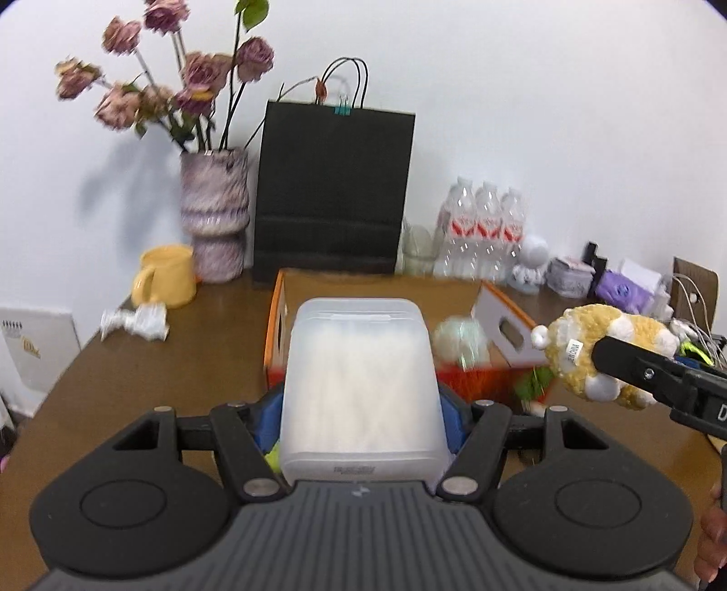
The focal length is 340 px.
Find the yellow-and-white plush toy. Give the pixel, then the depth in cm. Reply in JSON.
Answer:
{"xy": [579, 335], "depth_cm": 21.4}

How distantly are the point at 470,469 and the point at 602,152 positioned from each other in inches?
38.04

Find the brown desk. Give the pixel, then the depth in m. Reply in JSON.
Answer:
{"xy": [150, 364], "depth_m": 0.365}

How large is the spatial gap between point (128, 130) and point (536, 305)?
0.97m

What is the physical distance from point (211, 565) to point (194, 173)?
1.920 feet

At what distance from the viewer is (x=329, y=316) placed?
14.1cm

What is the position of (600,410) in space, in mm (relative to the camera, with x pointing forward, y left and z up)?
(366, -329, -146)

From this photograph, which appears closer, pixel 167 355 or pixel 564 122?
pixel 167 355

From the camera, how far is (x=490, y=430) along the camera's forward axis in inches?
3.26

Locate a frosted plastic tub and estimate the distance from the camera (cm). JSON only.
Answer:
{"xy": [359, 387], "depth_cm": 11.8}

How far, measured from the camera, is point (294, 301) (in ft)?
1.66

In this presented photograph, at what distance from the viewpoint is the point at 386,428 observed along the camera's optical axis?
0.11 metres

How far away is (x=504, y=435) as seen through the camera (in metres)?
0.08

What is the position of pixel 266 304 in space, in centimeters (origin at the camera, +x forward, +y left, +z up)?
(54.4, 15.5, 0.0)

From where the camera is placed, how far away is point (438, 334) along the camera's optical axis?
0.43 m

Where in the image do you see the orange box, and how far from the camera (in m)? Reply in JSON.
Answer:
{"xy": [273, 337], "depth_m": 0.331}

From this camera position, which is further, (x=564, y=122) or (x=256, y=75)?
(x=564, y=122)

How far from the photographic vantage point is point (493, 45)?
538mm

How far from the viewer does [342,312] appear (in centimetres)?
14.4

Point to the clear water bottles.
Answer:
(486, 227)

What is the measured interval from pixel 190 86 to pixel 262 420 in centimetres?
46.9

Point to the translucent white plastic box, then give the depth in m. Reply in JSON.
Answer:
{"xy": [359, 469], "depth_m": 0.099}

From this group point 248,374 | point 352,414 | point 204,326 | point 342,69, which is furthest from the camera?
point 342,69
